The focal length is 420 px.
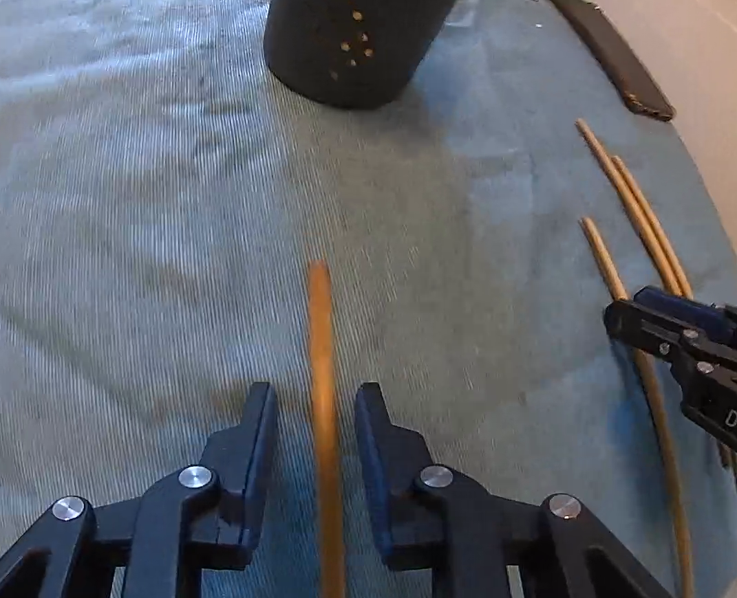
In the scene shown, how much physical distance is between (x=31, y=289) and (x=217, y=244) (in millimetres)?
69

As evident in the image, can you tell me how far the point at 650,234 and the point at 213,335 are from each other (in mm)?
241

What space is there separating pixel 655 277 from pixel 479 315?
14.0 centimetres

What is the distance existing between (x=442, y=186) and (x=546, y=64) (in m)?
0.171

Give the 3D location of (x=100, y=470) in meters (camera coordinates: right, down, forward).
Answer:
(-0.080, 0.054, 0.102)

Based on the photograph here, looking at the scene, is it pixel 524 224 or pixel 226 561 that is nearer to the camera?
pixel 226 561

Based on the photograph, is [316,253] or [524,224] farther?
[524,224]

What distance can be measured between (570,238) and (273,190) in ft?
0.469

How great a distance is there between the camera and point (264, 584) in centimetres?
10.7

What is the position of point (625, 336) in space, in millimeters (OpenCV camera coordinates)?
(120, 18, 170)

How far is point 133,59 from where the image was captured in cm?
15.2

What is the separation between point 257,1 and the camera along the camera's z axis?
0.188 meters

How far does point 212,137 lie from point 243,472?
0.129m

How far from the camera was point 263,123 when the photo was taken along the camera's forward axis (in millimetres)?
160

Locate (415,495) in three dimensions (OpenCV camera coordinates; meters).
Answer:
(0.010, 0.038, 0.075)

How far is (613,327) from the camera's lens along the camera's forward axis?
176 millimetres

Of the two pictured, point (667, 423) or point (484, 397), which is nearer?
point (484, 397)

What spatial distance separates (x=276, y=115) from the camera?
164 mm

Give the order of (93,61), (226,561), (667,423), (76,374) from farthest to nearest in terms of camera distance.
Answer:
1. (667,423)
2. (93,61)
3. (76,374)
4. (226,561)

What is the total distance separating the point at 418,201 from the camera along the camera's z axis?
17.0cm

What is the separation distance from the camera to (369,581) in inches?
4.57

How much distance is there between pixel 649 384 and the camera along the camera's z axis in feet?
0.578

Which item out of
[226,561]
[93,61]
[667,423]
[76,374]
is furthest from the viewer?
[667,423]
